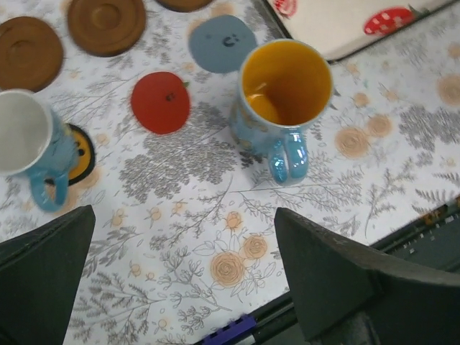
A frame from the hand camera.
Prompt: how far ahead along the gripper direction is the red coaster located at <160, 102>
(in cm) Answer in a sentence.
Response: Depth-wise, along the approach, the red coaster located at <160, 102> lies in front of the fingers by 24 cm.

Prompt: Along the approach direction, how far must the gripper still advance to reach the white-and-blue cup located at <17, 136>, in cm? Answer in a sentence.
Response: The forward distance from the fingertips along the gripper's axis to the white-and-blue cup located at <17, 136> is 16 cm.

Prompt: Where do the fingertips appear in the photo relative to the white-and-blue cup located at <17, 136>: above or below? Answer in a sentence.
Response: In the photo, the fingertips are below the white-and-blue cup located at <17, 136>.

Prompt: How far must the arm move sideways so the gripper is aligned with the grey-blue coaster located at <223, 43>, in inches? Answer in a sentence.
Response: To be in line with the grey-blue coaster located at <223, 43>, the fingertips should slide 2 in right.

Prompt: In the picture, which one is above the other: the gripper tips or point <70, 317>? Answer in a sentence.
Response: The gripper tips appear above point <70, 317> in the picture.

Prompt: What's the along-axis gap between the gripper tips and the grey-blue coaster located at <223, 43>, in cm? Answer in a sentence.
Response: The remaining forward travel before the fingers are even with the grey-blue coaster located at <223, 43> is 31 cm.

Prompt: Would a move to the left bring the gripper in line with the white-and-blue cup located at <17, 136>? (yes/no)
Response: Yes

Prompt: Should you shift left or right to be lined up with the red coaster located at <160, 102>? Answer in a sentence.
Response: Relative to the gripper, the red coaster located at <160, 102> is on the left.

